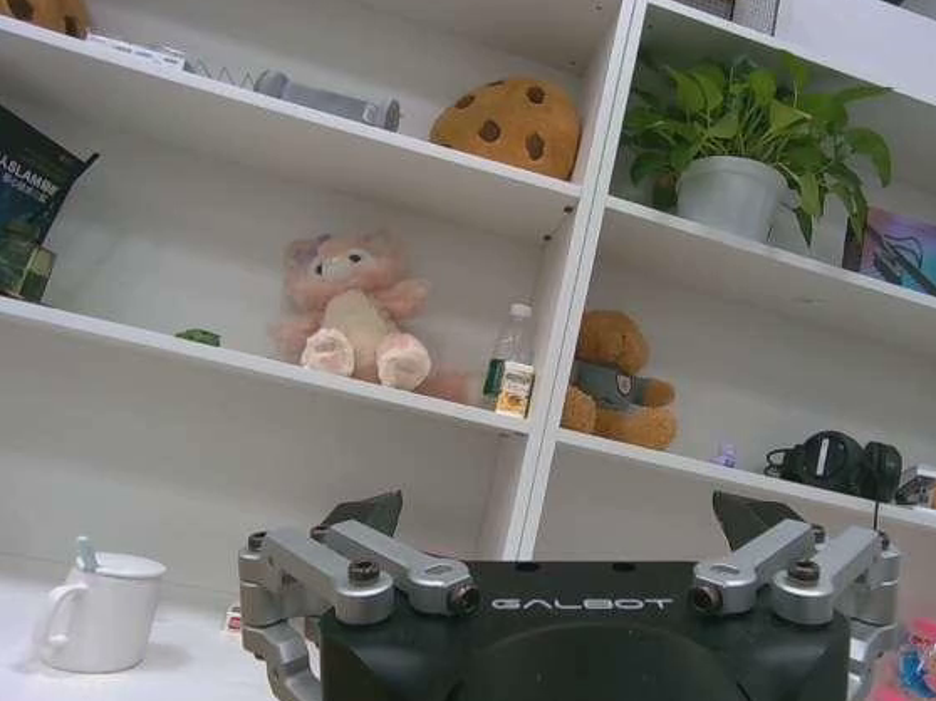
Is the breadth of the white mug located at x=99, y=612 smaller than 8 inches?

Yes

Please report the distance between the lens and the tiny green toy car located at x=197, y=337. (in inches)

That's 34.5 inches.

